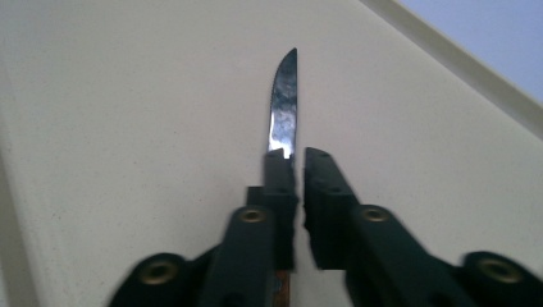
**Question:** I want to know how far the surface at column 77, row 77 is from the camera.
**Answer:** Maybe 16.3 cm.

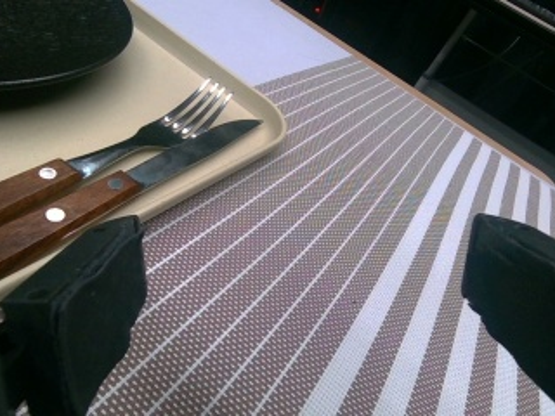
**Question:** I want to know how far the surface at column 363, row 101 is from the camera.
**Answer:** Maybe 35.3 cm.

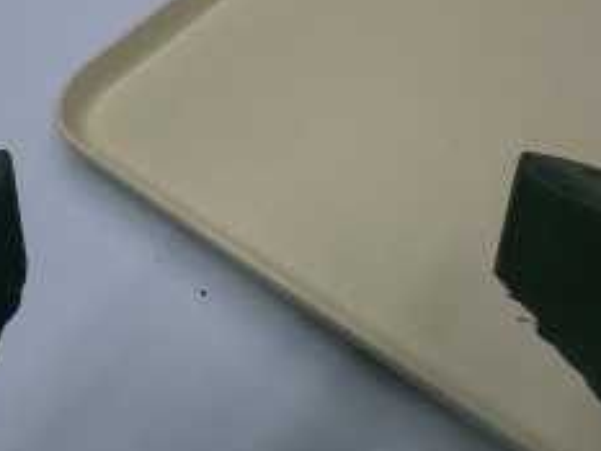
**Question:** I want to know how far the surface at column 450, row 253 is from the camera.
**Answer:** Maybe 15.4 cm.

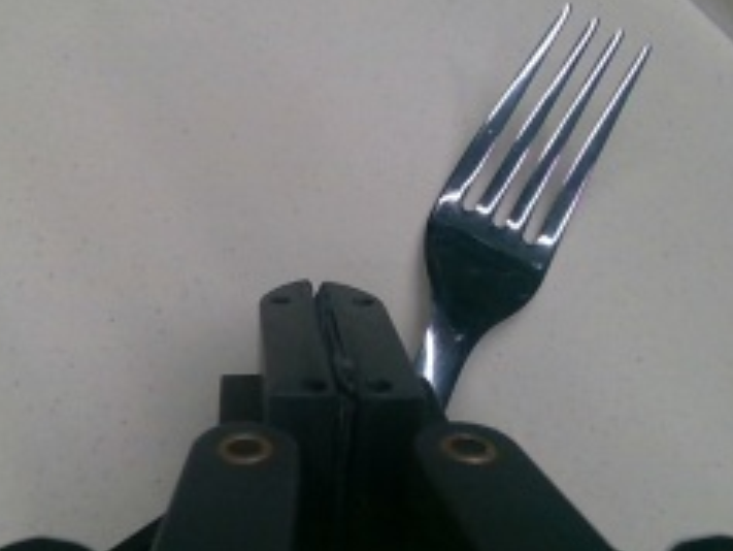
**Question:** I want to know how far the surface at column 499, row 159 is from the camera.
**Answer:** Maybe 14.3 cm.

